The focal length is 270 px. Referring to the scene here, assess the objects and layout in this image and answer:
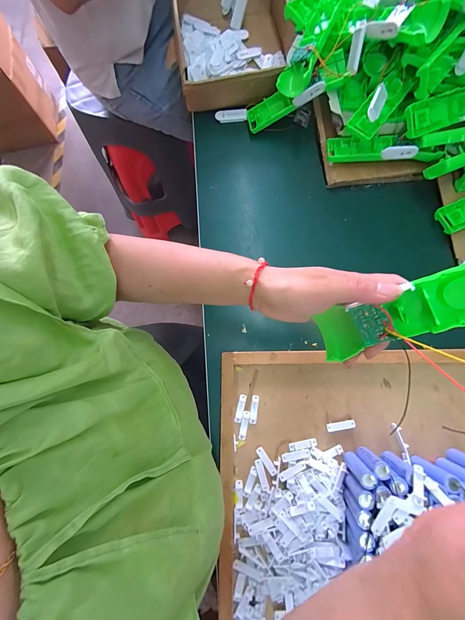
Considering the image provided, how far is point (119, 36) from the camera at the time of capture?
529 millimetres

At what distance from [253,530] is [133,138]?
3.024 feet

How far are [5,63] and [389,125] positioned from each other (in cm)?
171.6

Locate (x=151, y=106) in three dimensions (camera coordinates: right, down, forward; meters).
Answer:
(-0.198, -0.500, 0.657)

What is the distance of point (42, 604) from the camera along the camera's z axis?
5.38 inches

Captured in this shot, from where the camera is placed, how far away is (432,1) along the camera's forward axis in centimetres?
35.1

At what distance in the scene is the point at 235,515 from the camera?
0.34 metres

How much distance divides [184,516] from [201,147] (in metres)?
0.54

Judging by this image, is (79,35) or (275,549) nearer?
(275,549)

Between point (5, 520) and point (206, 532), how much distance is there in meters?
0.16

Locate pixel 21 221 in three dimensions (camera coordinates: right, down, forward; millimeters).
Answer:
(-149, -63, 190)

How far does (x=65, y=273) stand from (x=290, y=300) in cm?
19.0

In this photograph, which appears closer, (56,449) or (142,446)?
(56,449)

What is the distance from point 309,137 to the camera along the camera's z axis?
47.7 centimetres

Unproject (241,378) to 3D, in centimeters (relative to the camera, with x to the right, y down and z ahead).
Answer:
(1.3, 9.8, 38.4)

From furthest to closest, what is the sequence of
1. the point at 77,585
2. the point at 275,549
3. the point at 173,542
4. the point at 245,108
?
the point at 245,108, the point at 275,549, the point at 173,542, the point at 77,585

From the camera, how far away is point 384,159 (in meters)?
0.42

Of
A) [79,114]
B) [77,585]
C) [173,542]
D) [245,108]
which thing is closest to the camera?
[77,585]

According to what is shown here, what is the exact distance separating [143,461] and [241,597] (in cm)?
25.4

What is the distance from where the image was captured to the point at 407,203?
43.5 centimetres

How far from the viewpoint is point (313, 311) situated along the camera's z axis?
0.740ft

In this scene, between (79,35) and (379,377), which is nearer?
(379,377)

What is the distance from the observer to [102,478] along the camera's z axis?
20.0 cm
